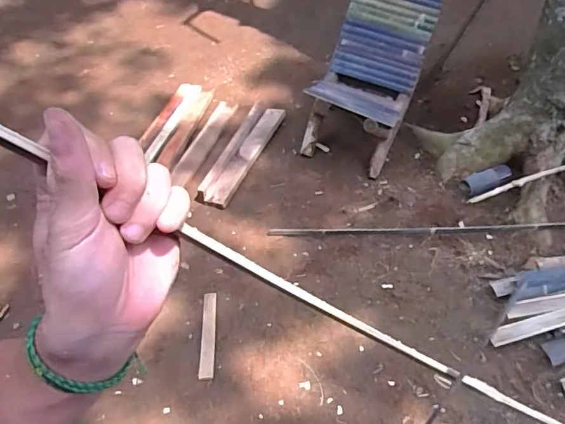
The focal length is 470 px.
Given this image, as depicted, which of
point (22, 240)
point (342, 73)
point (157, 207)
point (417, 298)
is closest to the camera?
point (157, 207)

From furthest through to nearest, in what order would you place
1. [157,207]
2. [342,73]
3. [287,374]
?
[342,73] > [287,374] > [157,207]

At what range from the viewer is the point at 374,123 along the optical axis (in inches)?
75.56

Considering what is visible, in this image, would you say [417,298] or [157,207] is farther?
[417,298]

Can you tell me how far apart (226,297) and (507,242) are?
3.795ft

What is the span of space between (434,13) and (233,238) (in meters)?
1.35

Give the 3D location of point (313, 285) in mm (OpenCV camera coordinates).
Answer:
(120, 283, 1816)

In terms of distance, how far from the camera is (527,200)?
2.04 metres

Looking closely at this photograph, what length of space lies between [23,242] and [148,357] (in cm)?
79.4

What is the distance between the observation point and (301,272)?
1.85 m

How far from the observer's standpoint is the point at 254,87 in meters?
2.71

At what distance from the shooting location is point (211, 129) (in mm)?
2380

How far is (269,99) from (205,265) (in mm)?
1168

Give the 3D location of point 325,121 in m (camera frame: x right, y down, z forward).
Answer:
(0.210, -0.444, 2.329)

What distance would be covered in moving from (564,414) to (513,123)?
120.0 cm

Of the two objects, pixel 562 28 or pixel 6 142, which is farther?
pixel 562 28

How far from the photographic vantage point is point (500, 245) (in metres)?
1.94

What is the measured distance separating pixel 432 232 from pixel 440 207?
0.20 m

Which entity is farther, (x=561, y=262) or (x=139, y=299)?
(x=561, y=262)

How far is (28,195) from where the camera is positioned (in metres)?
2.07

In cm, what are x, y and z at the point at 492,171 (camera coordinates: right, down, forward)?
(96.8, -18.9, 218.8)

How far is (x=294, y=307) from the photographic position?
171.9 cm

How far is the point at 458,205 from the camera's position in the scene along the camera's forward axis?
2.09m
